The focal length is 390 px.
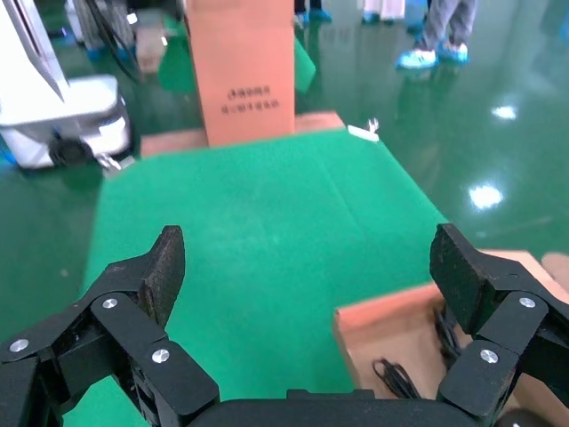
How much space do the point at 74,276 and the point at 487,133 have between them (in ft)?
7.074

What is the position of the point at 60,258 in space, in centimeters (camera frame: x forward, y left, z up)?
(158.7, 92.5, -18.5)

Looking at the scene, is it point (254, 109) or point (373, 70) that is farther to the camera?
point (373, 70)

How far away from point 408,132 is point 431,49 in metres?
1.137

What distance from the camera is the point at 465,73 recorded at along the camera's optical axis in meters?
2.767

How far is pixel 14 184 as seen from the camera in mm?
1954

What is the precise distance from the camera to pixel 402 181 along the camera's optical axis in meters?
0.741

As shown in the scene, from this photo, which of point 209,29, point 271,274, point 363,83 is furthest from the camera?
point 363,83

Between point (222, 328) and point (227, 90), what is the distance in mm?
1283

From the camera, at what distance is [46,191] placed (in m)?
1.907

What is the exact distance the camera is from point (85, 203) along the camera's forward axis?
1.833 meters

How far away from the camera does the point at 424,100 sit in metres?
2.469

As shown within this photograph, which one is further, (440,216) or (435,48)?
(435,48)

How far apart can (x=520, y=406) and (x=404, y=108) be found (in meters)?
2.234

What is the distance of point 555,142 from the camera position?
80.48 inches

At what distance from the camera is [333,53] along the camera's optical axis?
3189 mm

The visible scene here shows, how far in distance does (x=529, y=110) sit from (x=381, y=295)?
2.349 m

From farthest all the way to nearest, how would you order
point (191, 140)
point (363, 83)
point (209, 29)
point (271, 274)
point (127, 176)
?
point (363, 83) > point (191, 140) > point (209, 29) > point (127, 176) > point (271, 274)

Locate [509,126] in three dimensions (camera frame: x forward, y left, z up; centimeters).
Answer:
(218.8, -127.8, 49.2)

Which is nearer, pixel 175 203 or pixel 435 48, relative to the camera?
pixel 175 203

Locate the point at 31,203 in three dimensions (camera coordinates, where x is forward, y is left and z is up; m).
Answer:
(1.840, 1.208, 0.049)

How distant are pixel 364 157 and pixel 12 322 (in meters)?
1.370

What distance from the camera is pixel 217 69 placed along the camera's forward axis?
153.3 centimetres
